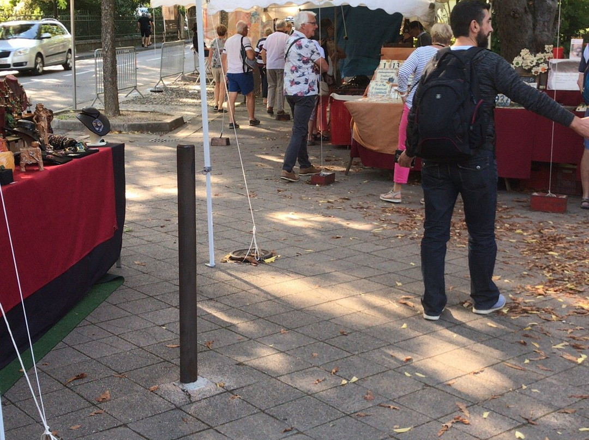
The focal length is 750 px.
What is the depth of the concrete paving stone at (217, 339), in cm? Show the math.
Endpoints: (203, 346), (242, 335)
Physical size ≈ 25.2 cm
Apparent size = √((242 - 203)² + (346 - 335)²) = 41 px
Distance = focal length · physical size / apparent size = 750 · 25.2 / 41 = 461.0 cm
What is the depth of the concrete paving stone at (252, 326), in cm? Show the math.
Endpoints: (228, 327), (284, 329)
Physical size ≈ 35.9 cm
Apparent size = √((284 - 228)² + (329 - 327)²) = 56 px
Distance = focal length · physical size / apparent size = 750 · 35.9 / 56 = 480.8 cm
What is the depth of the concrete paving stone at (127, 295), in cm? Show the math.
Endpoints: (107, 300), (148, 297)
Physical size ≈ 29.5 cm
Apparent size = √((148 - 107)² + (300 - 297)²) = 41 px
Distance = focal length · physical size / apparent size = 750 · 29.5 / 41 = 539.6 cm
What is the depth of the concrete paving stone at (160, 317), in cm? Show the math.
Endpoints: (141, 317), (178, 315)
Physical size ≈ 24.9 cm
Apparent size = √((178 - 141)² + (317 - 315)²) = 37 px
Distance = focal length · physical size / apparent size = 750 · 24.9 / 37 = 504.7 cm
